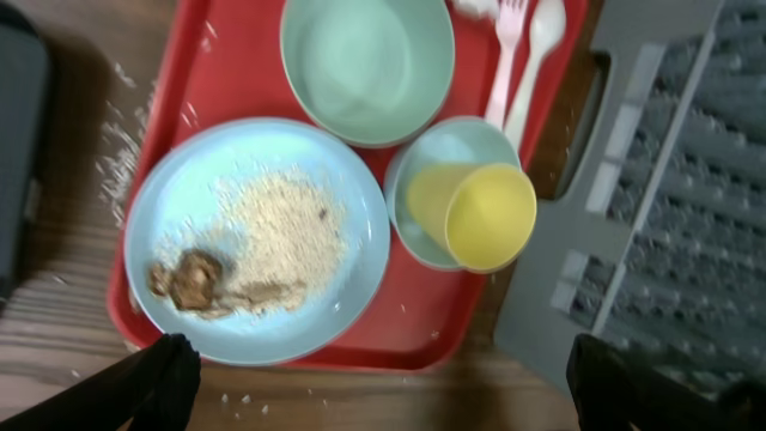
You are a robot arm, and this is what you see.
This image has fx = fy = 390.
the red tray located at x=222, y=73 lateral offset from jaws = left: 0.110 meters
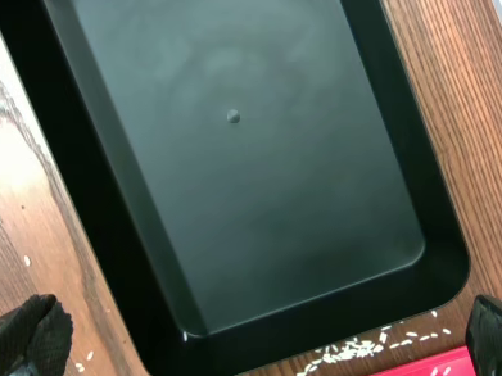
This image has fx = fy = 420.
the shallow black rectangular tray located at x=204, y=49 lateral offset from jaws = left: 0.039 meters
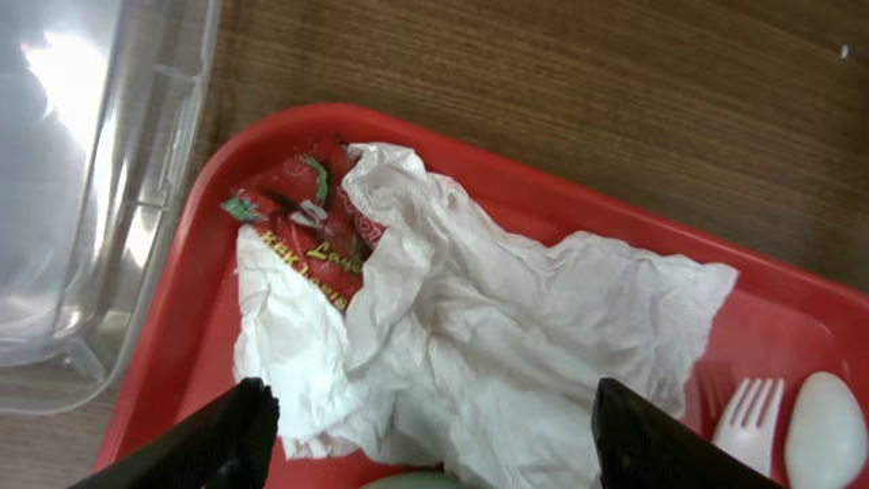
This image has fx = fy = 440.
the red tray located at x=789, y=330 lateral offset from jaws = right: 0.157 meters
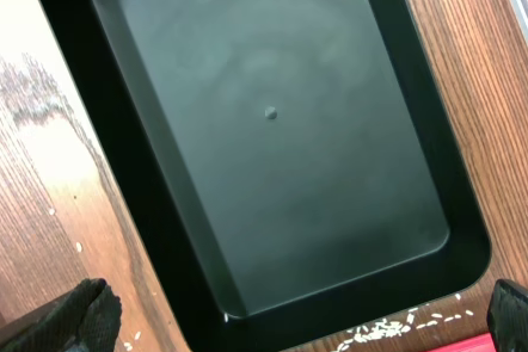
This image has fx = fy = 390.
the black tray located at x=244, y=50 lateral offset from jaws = left: 0.039 meters
